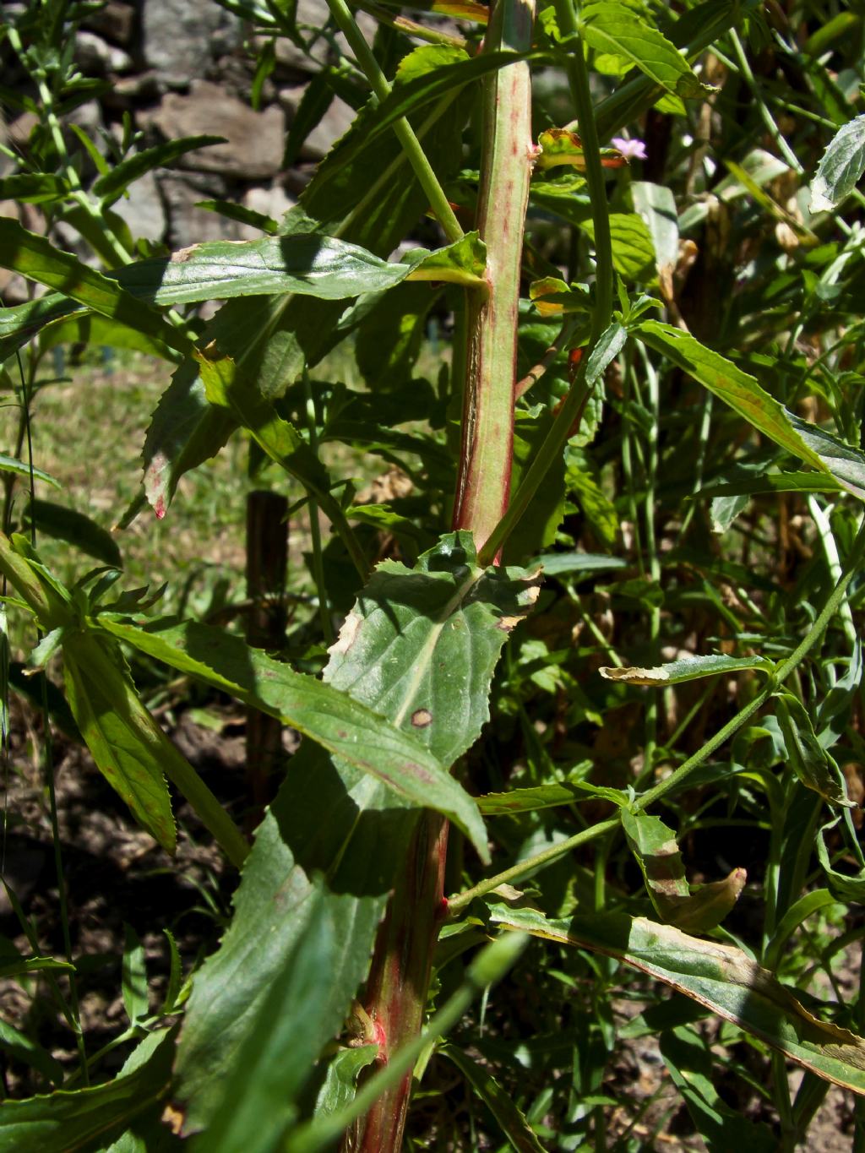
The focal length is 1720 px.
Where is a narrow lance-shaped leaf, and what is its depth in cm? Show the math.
Pixel: (340, 847)
Opposite edges: (211, 1138), (470, 539)
Span in pixels = √((470 - 211)² + (1138 - 539)²) = 653 px
True span ≈ 11.7 cm
Depth = focal length × true span / span in pixels = 1720 × 11.7 / 653 = 30.8 cm
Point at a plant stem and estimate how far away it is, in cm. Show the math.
Pixel: (473, 517)
Opposite edges: (384, 1146), (530, 0)
Span in pixels = √((530 - 384)² + (1146 - 0)²) = 1155 px
True span ≈ 24.3 cm
Depth = focal length × true span / span in pixels = 1720 × 24.3 / 1155 = 36.2 cm
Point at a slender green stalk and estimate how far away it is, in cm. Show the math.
Pixel: (50, 748)
Opposite edges: (21, 368), (84, 1083)
Span in pixels = √((84 - 21)² + (1083 - 368)²) = 718 px
True span ≈ 16.7 cm
Depth = focal length × true span / span in pixels = 1720 × 16.7 / 718 = 40.0 cm
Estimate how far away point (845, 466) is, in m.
0.342
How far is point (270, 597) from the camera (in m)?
0.571
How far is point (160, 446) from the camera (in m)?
0.370
